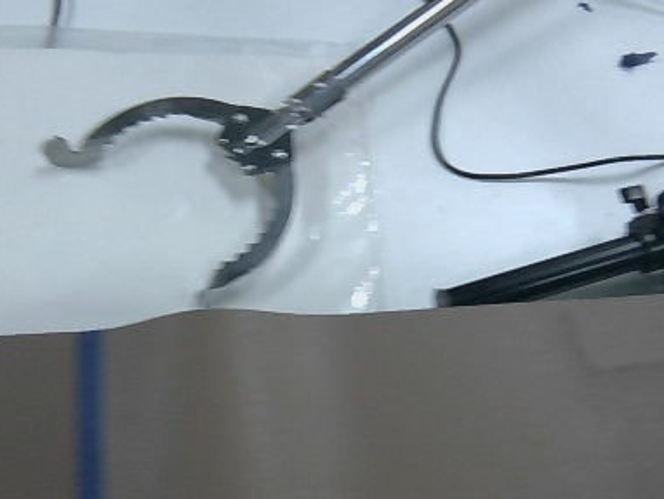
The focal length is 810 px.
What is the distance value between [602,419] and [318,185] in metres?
0.231

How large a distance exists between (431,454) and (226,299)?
18.1 centimetres

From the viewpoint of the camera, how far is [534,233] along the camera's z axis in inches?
19.11

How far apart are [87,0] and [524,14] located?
297 millimetres

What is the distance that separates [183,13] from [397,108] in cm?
15.5

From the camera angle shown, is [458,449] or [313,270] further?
[313,270]

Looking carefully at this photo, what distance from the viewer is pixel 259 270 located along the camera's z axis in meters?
0.444

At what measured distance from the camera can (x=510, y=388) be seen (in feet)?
1.005

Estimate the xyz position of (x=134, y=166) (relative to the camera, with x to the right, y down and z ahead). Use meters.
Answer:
(-0.111, -0.046, 0.465)

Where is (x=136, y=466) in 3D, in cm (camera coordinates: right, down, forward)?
(-6.9, 7.6, 28.2)

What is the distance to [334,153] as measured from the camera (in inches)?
19.36

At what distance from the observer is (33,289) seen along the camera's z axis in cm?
41.7

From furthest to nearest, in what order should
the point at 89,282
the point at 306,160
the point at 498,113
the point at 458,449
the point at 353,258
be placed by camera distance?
the point at 498,113 > the point at 306,160 > the point at 353,258 > the point at 89,282 > the point at 458,449

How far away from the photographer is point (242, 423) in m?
0.288

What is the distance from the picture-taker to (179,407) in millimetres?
292

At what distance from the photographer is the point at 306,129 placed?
499mm

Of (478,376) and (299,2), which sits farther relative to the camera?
(299,2)

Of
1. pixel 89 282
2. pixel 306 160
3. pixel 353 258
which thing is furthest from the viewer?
pixel 306 160

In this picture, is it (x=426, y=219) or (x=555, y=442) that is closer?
(x=555, y=442)

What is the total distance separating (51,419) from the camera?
29.0 centimetres

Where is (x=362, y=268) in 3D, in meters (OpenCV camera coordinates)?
(0.017, 0.011, 0.454)

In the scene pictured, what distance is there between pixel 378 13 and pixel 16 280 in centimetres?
30.0

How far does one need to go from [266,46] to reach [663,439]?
1.146 ft
